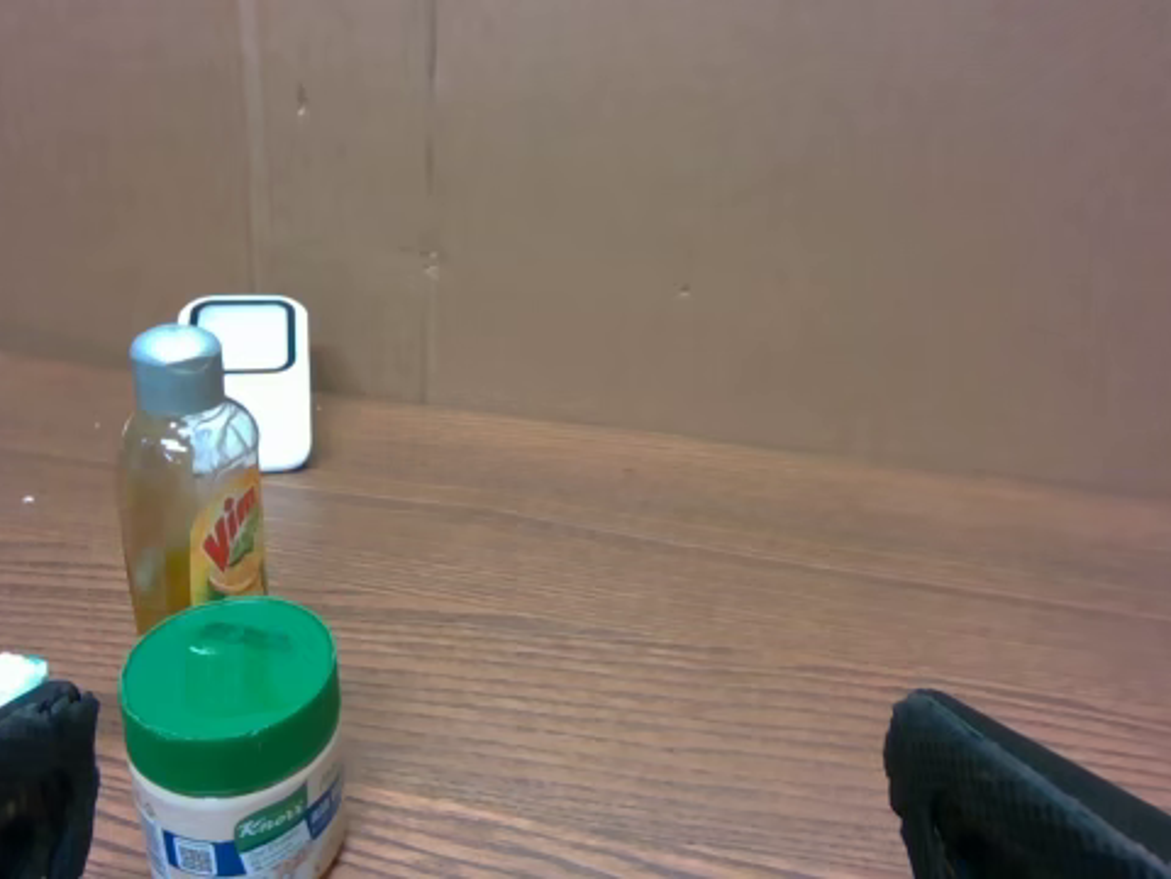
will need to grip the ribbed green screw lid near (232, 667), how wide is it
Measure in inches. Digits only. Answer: 2.5
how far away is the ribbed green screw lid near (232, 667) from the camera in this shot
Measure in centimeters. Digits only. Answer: 24.6
